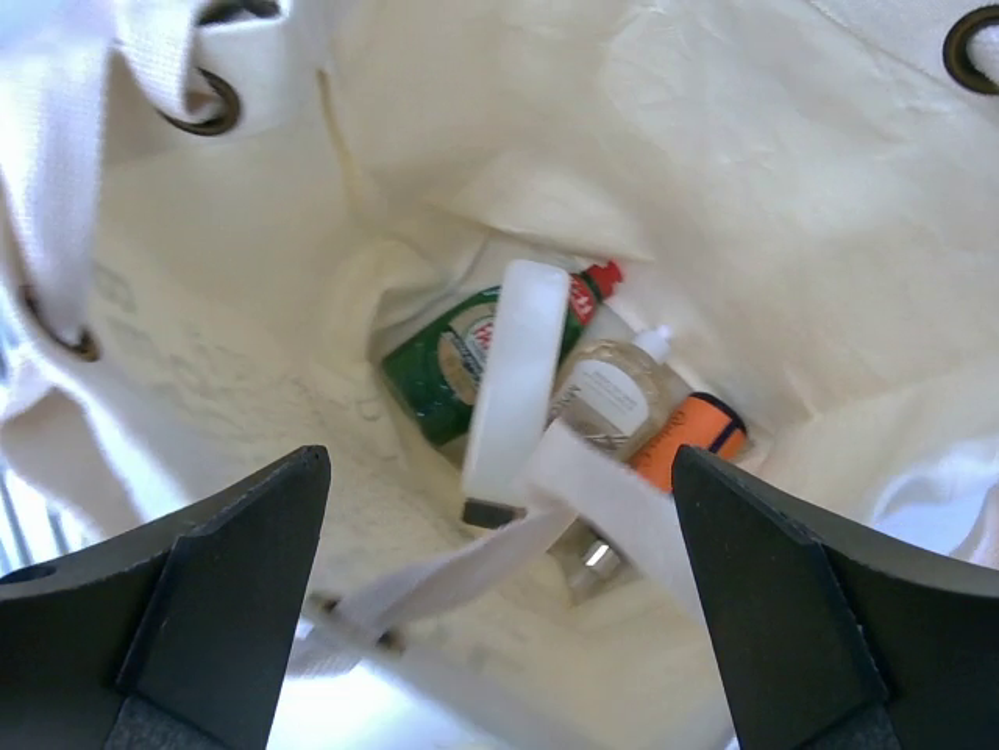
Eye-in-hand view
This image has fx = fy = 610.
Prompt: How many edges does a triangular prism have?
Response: Nine edges

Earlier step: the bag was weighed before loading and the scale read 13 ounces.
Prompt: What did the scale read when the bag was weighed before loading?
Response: 13 ounces

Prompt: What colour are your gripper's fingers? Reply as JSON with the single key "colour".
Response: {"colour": "black"}

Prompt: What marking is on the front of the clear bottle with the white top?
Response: A pale label with printed text

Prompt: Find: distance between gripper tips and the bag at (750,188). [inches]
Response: The straight-line distance between the gripper tips and the bag at (750,188) is 9.4 inches.

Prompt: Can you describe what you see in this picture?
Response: I'm looking down between two dark gripper fingers into a cream fabric bag with metal eyelets and straps, which holds several bottles and containers, including a green one, a clear one and an orange one.

